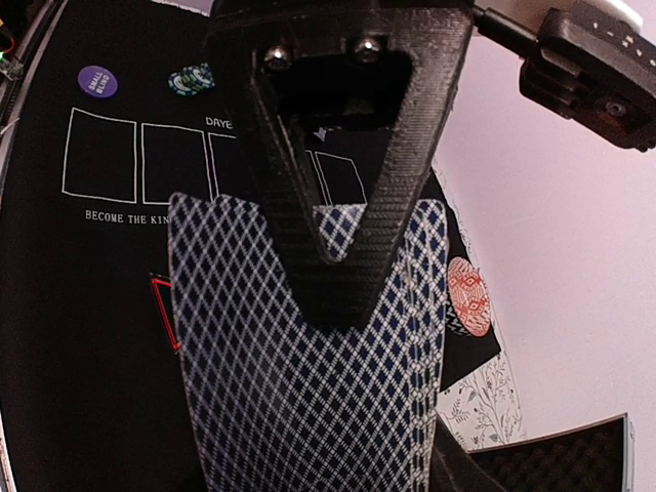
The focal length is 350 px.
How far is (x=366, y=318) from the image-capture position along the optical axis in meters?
0.078

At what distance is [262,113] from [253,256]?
3.3 cm

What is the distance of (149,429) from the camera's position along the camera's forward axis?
0.207 meters

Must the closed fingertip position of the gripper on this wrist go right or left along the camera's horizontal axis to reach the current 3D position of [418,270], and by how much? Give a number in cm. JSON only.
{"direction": "right", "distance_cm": 1.9}

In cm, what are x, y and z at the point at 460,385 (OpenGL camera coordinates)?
(18.9, -20.5, -45.5)

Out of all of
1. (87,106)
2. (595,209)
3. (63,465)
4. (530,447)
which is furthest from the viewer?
(595,209)

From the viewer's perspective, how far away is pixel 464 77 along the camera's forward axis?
2.197 ft

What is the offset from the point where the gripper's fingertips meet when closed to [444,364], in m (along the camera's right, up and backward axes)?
(0.157, -0.114, -0.355)

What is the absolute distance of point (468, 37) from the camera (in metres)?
0.064

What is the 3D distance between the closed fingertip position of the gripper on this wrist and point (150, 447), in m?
0.195

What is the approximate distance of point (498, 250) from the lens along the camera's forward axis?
61.8 centimetres

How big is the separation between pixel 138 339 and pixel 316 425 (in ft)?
0.713

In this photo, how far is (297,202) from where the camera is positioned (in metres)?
0.079

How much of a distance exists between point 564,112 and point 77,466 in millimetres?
319

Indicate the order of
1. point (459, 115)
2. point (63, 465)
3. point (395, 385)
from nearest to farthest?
1. point (395, 385)
2. point (63, 465)
3. point (459, 115)

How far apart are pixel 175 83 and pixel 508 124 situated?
590 mm

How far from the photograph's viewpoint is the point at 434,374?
6.9 centimetres

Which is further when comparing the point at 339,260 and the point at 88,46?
the point at 88,46

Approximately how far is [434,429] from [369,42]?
0.279ft

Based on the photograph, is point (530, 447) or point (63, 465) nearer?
point (63, 465)

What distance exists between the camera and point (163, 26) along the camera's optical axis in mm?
371

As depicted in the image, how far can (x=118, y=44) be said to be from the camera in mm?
310

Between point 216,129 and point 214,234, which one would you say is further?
point 216,129

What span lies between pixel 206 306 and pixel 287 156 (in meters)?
0.039

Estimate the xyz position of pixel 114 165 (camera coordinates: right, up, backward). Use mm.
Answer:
(-193, 71, -267)

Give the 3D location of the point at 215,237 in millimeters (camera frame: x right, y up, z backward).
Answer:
(-24, 2, -70)

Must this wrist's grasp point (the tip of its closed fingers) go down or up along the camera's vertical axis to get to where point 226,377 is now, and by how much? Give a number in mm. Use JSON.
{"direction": "up", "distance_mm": 23}
